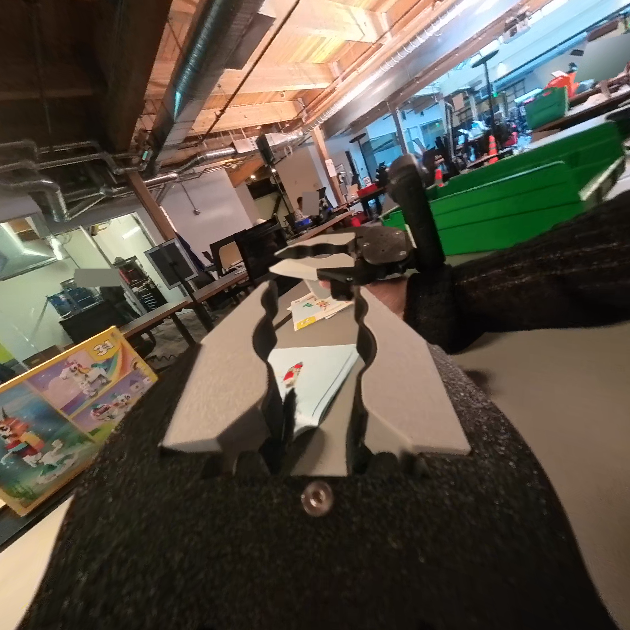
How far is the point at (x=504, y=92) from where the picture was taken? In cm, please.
467.4 cm
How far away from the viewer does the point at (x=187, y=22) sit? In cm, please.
282.0 cm
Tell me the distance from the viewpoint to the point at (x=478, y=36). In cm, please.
466.3 cm
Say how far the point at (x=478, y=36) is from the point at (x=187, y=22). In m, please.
4.971 m
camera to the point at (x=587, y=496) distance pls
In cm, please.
12.6 cm
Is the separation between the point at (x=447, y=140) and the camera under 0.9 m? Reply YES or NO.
NO
